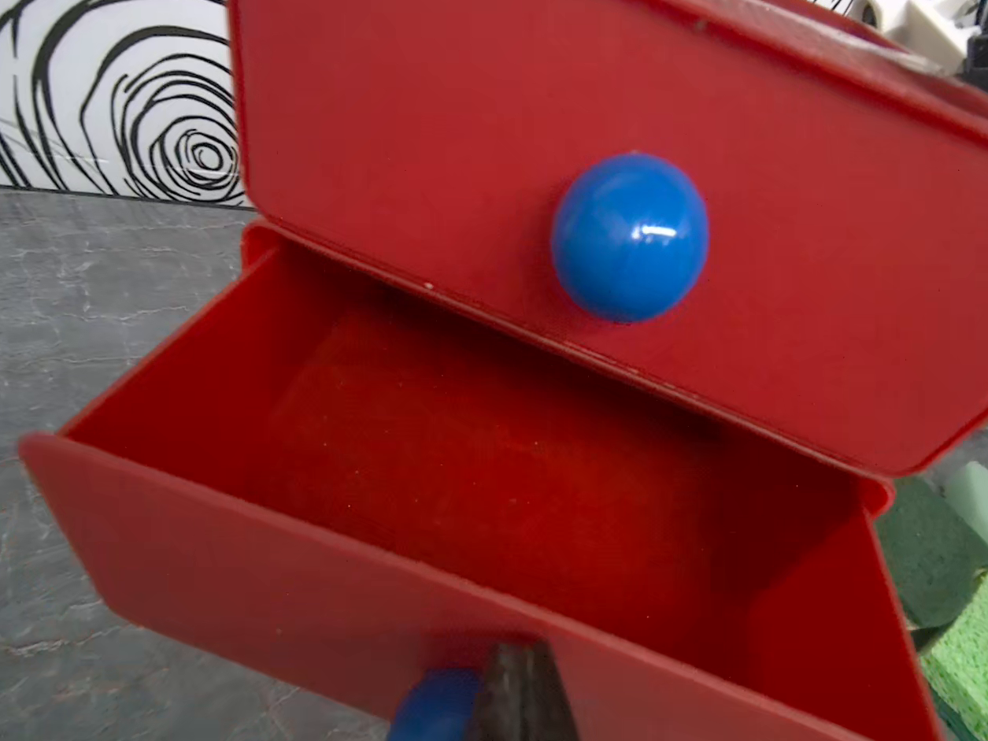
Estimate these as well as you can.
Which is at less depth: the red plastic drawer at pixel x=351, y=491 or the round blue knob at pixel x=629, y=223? The round blue knob.
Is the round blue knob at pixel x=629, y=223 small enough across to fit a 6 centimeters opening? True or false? True.
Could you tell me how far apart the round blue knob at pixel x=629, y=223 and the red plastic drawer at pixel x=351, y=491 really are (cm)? 11.6 centimeters.
